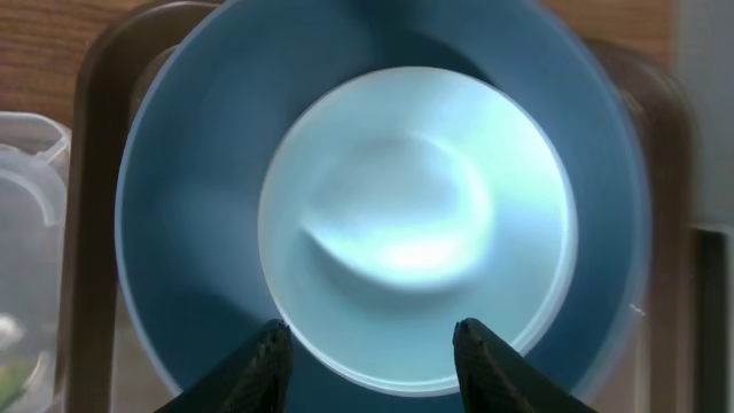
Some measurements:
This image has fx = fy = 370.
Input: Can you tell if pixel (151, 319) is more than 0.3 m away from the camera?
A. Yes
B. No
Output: B
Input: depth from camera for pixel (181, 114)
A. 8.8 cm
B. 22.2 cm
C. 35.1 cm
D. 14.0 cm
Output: D
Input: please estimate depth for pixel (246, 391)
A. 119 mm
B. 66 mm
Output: B
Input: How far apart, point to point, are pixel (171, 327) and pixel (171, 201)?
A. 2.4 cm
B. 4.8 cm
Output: B
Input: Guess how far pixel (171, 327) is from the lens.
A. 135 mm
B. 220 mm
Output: A
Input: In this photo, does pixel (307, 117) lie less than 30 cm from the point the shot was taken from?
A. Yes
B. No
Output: A
